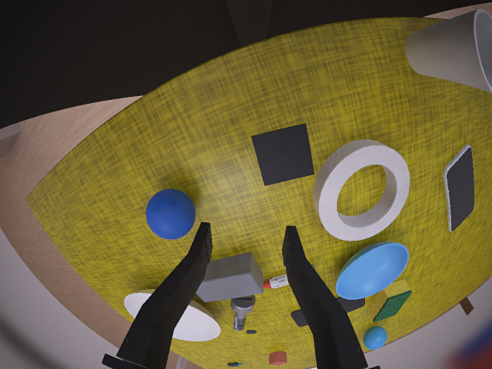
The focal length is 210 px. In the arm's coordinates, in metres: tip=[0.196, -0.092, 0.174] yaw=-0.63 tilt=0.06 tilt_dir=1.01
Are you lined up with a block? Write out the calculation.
Block: at (231, 278)
Going straight down, the gripper lands at: (250, 186)
Offset right in the picture ≈ -0.017 m
Offset up in the picture ≈ -0.104 m
Picture right, in the arm's axes = (cos(yaw), sin(yaw)) = (cos(-0.63), sin(-0.63)) = (0.808, -0.589)
Picture up, in the arm's axes = (-sin(yaw), cos(yaw)) = (0.589, 0.808)
Move = offset right · picture right + offset up · picture up = -0.017 · (0.808, -0.589) + (-0.104) · (0.589, 0.808) = (-0.075, -0.074) m
Target = tip + move = (0.196, -0.092) + (-0.075, -0.074) = (0.121, -0.166) m
Length of the move = √((-0.075)² + (-0.074)²) = 0.105 m
Lined up (within 0.02 m)? 0.105 ≥ 0.02, so no
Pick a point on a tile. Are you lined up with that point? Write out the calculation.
Tile: at (284, 154)
Going straight down, the gripper lands at: (250, 186)
Offset right in the picture ≈ 0.031 m
Offset up in the picture ≈ 0.037 m
Picture right, in the arm's axes = (cos(yaw), sin(yaw)) = (cos(-0.63), sin(-0.63)) = (0.808, -0.589)
Picture up, in the arm's axes = (-sin(yaw), cos(yaw)) = (0.589, 0.808)
Move = offset right · picture right + offset up · picture up = 0.031 · (0.808, -0.589) + 0.037 · (0.589, 0.808) = (0.047, 0.012) m
Target = tip + move = (0.196, -0.092) + (0.047, 0.012) = (0.243, -0.080) m
Length of the move = √(0.047² + 0.012²) = 0.049 m
Lined up (within 0.02 m)? 0.049 ≥ 0.02, so no
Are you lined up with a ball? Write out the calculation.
Ball: at (171, 214)
Going straight down, the gripper lands at: (250, 186)
Offset right in the picture ≈ -0.072 m
Offset up in the picture ≈ -0.009 m
Picture right, in the arm's axes = (cos(yaw), sin(yaw)) = (cos(-0.63), sin(-0.63)) = (0.808, -0.589)
Picture up, in the arm's axes = (-sin(yaw), cos(yaw)) = (0.589, 0.808)
Move = offset right · picture right + offset up · picture up = -0.072 · (0.808, -0.589) + (-0.009) · (0.589, 0.808) = (-0.063, 0.035) m
Target = tip + move = (0.196, -0.092) + (-0.063, 0.035) = (0.133, -0.057) m
Length of the move = √((-0.063)² + 0.035²) = 0.072 m
Lined up (within 0.02 m)? 0.072 ≥ 0.02, so no
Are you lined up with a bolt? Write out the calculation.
Bolt: at (243, 308)
Going straight down, the gripper lands at: (250, 186)
Offset right in the picture ≈ -0.002 m
Offset up in the picture ≈ -0.177 m
Picture right, in the arm's axes = (cos(yaw), sin(yaw)) = (cos(-0.63), sin(-0.63)) = (0.808, -0.589)
Picture up, in the arm's axes = (-sin(yaw), cos(yaw)) = (0.589, 0.808)
Move = offset right · picture right + offset up · picture up = -0.002 · (0.808, -0.589) + (-0.177) · (0.589, 0.808) = (-0.106, -0.142) m
Target = tip + move = (0.196, -0.092) + (-0.106, -0.142) = (0.090, -0.234) m
Length of the move = √((-0.106)² + (-0.142)²) = 0.177 m
Lined up (within 0.02 m)? 0.177 ≥ 0.02, so no
